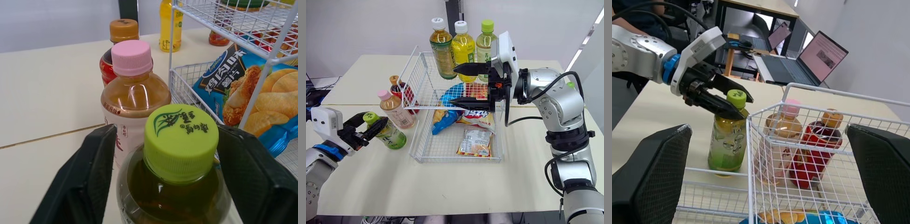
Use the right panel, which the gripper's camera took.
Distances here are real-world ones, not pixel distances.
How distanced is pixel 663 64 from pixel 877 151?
1.036 ft

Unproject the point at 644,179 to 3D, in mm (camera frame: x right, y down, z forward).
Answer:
(-31, 18, 60)

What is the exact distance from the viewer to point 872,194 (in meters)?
0.085

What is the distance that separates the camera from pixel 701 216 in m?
0.329

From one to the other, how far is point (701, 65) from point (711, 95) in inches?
1.79

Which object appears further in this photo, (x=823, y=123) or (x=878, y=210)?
(x=823, y=123)

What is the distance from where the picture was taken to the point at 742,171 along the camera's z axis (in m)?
0.417

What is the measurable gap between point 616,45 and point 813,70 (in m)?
1.010

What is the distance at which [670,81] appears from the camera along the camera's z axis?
33.6cm

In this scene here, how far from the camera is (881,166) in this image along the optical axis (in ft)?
0.261

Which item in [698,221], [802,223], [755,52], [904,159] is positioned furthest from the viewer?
[755,52]

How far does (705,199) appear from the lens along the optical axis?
35.3 cm

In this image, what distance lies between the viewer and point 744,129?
35.1 centimetres

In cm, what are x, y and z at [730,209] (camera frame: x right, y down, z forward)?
(-4.6, 14.7, 34.7)

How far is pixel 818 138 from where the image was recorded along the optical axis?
1.191 feet

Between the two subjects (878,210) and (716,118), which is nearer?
(878,210)

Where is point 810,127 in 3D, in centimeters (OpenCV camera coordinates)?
(7.9, 2.6, 37.5)

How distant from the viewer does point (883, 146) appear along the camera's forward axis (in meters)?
0.079

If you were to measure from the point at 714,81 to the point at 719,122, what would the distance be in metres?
0.072

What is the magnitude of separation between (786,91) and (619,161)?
0.309 meters

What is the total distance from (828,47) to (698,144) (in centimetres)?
93.7

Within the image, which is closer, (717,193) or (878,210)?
(878,210)

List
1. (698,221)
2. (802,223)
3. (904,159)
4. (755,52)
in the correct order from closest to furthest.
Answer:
(904,159) → (802,223) → (698,221) → (755,52)
